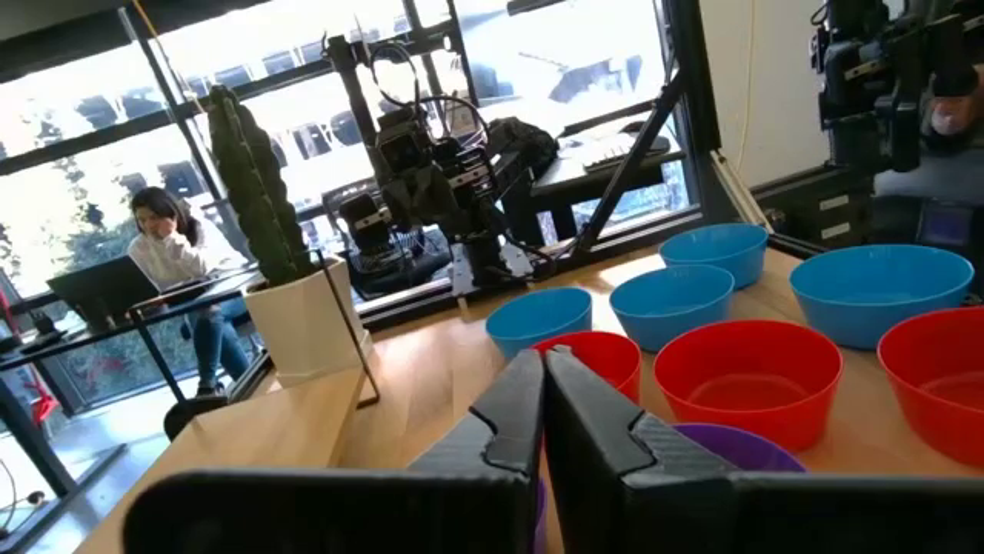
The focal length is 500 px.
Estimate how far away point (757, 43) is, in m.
2.467
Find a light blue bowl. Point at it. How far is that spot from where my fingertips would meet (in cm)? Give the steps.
Where the fingertips would meet: at (542, 369), depth ≈ 11.0 cm
Light blue bowl: at (674, 299), depth ≈ 54.2 cm
Forward = object depth − fingertip depth = 54.2 − 11.0 = 43.2 cm
Right of the fingertips ≈ 18.3 cm
Down from the fingertips ≈ 0.0 cm
Distance = √(forward² + right² + down²) = √(43.2² + 18.3² + 0.0²) = 46.9 cm
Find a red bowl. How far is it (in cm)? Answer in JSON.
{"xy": [930, 353], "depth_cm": 33.7}
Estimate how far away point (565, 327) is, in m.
0.483
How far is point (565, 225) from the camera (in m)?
1.190
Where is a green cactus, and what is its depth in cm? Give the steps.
Pixel: (243, 156)
Edges: (228, 193), (279, 174)
Size in pixels = √((279 − 228)² + (193 − 174)²) = 54 px
Physical size ≈ 6.1 cm
Distance = focal length × physical size ÷ size in pixels = 500 × 6.1 ÷ 54 = 56.5 cm
